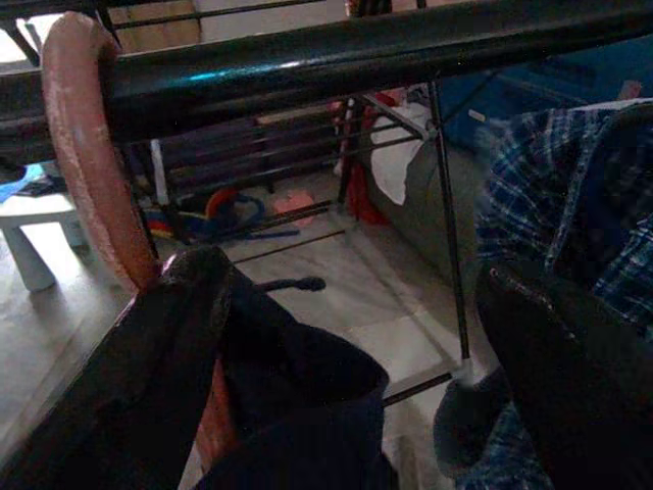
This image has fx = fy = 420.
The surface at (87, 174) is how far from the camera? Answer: Looking through the camera, the surface at (87, 174) is about 0.081 meters away.
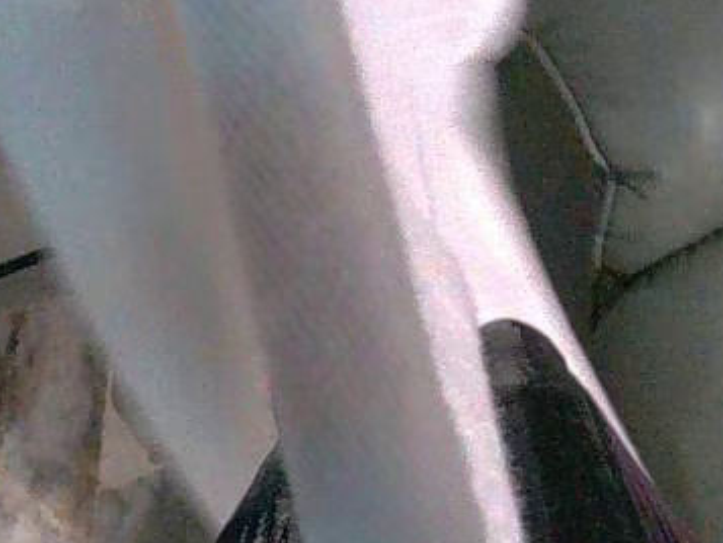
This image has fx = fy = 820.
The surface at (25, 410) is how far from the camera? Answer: Looking through the camera, the surface at (25, 410) is about 0.880 meters away.
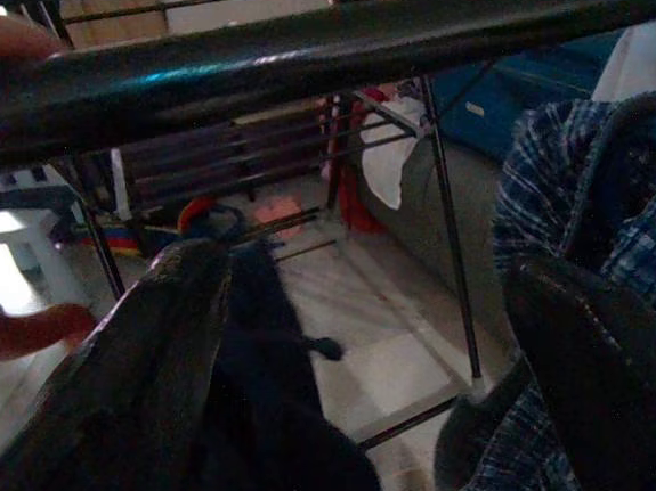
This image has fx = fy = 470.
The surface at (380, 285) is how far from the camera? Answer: Looking through the camera, the surface at (380, 285) is about 1.069 meters away.
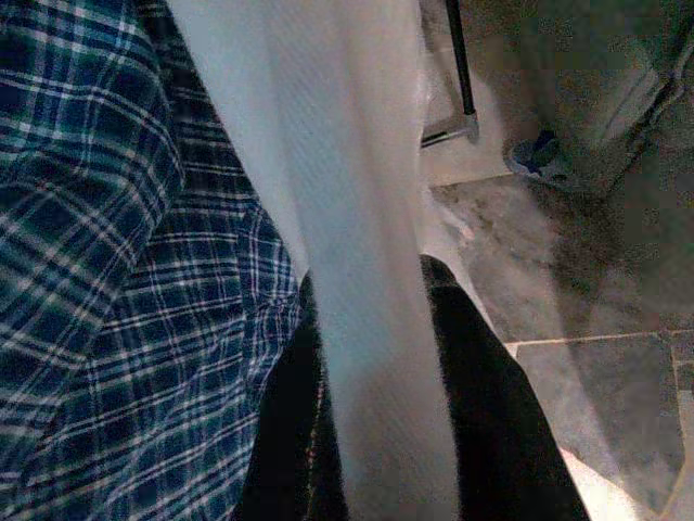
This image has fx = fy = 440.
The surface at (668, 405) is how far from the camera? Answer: Looking through the camera, the surface at (668, 405) is about 0.579 meters away.
